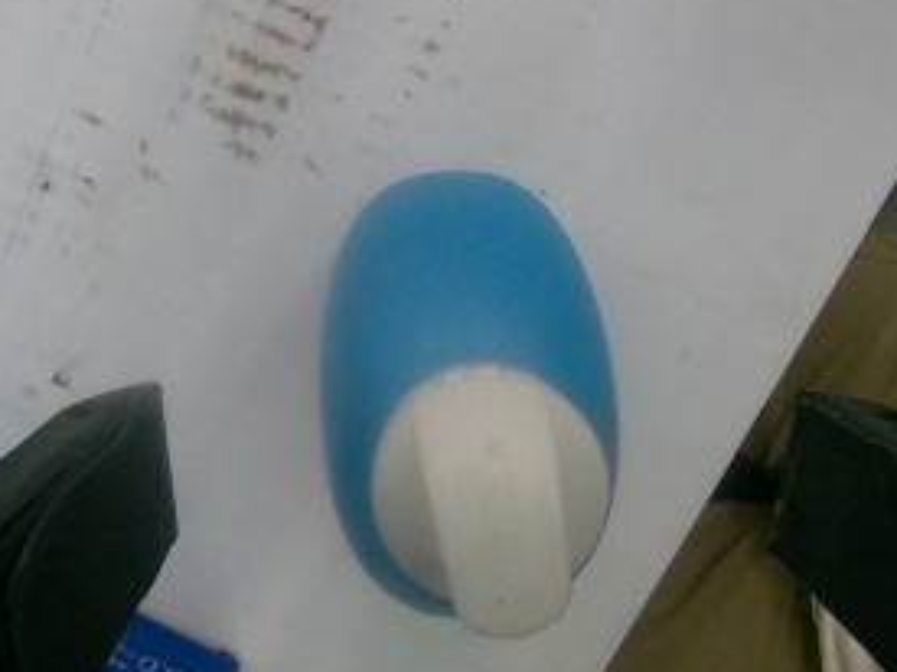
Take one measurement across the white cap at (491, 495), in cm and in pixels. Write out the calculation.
Physical size ≈ 3.2 cm
Opposite edges: (416, 582), (570, 405)
Size in pixels = sqrt((570 - 416)^2 + (582 - 405)^2) = 235 px
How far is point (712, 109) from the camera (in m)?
0.269
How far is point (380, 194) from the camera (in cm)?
27.2
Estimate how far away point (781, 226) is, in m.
0.275
